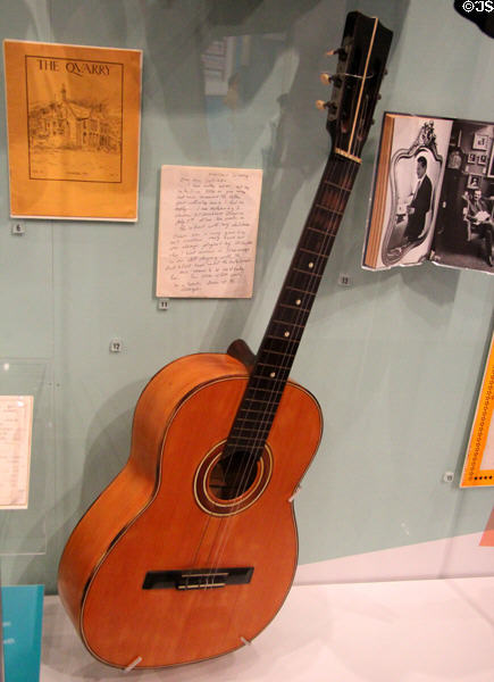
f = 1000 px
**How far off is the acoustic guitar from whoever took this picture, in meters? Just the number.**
1.47

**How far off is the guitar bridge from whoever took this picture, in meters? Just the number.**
1.49

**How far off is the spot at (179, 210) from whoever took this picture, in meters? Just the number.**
1.52

